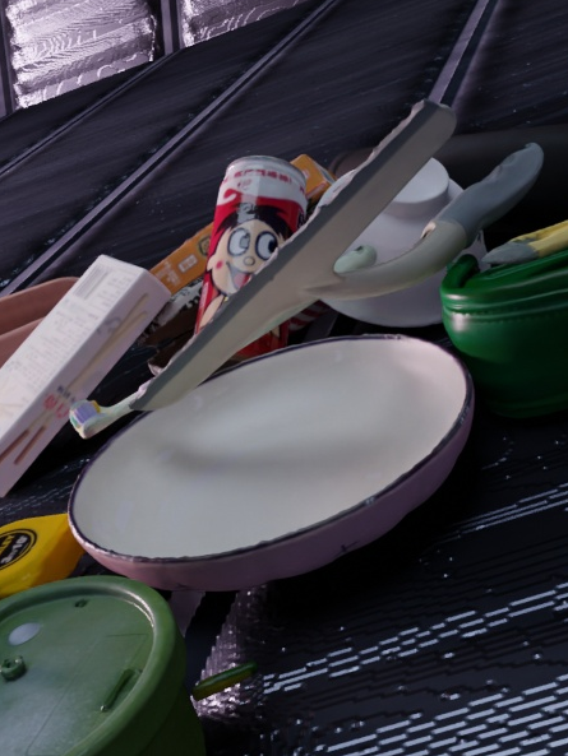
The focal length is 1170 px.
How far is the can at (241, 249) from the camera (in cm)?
67.6
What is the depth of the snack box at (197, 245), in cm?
77.2
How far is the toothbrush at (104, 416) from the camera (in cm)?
62.0
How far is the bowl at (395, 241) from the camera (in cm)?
68.3
